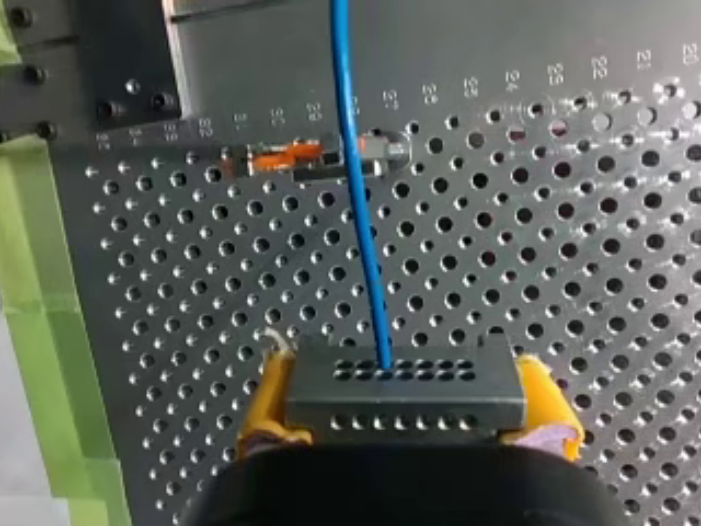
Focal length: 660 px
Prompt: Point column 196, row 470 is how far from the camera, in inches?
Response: 15.6

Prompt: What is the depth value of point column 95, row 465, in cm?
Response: 41.2

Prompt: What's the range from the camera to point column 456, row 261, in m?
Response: 0.338

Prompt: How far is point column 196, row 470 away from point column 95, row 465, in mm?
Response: 66

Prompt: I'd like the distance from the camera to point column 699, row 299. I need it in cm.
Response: 31.2

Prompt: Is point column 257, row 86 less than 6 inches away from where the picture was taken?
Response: no

